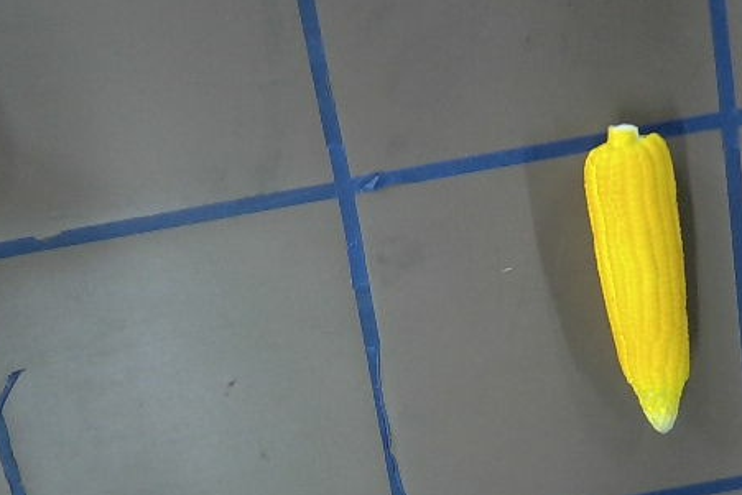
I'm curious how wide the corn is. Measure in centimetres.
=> 4.7 cm
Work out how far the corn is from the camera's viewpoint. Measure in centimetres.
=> 42.1 cm
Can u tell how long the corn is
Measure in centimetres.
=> 18.7 cm
